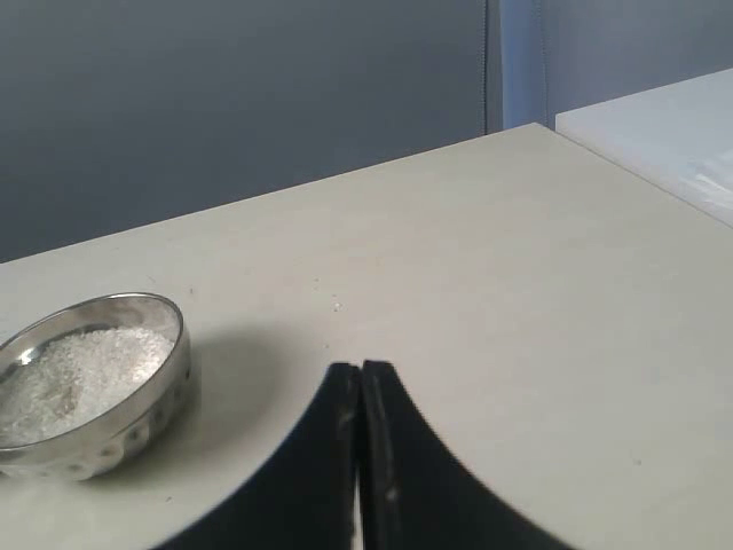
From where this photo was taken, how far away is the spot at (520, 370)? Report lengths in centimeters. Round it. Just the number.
37
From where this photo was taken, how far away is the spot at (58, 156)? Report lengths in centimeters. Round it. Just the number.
83
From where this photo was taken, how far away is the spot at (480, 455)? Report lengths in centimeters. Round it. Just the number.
32
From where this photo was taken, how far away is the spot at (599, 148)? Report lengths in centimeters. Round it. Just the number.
63
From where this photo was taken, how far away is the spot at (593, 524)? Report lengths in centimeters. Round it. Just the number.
28
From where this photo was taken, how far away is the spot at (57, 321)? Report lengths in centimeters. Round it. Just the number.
41
